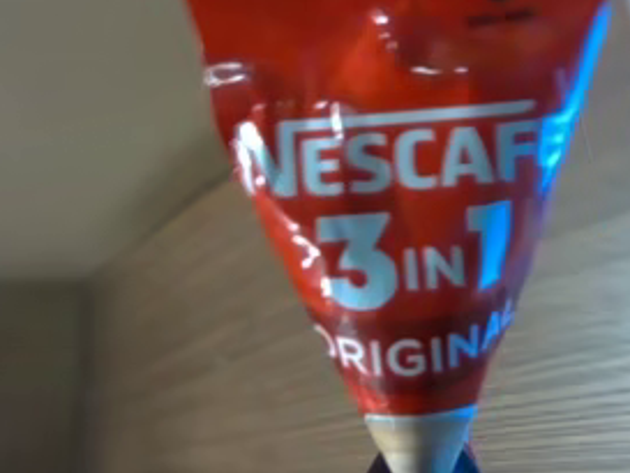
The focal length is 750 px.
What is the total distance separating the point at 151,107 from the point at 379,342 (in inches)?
12.75

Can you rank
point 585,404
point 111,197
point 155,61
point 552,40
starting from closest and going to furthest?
point 552,40 → point 585,404 → point 155,61 → point 111,197

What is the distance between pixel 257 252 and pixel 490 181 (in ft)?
1.23

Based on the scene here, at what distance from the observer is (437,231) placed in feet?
0.20

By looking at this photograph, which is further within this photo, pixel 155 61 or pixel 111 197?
pixel 111 197

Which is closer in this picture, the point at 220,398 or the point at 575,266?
the point at 575,266

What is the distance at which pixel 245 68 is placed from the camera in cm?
6.3

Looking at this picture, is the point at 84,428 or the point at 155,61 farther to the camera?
the point at 84,428

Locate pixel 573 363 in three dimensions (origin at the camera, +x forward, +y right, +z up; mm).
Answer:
(224, 80, -39)

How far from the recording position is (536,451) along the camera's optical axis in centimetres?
23.6

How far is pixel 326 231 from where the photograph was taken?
6.3 centimetres

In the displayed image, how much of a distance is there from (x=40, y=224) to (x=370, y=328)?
1.796ft

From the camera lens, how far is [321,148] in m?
0.06

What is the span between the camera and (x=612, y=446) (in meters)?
0.21

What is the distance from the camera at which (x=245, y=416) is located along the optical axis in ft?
1.42

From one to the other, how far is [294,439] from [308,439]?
0.046 ft

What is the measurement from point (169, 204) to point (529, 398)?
0.35 meters

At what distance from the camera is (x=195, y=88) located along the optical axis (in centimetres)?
35.1

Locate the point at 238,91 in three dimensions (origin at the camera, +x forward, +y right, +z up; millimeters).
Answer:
(63, -6, 12)

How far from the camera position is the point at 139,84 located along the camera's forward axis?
342mm

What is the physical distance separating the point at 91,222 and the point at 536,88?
546 mm

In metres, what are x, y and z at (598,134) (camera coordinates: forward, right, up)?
(0.219, 0.087, 0.031)

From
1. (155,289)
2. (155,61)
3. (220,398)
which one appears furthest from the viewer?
(155,289)
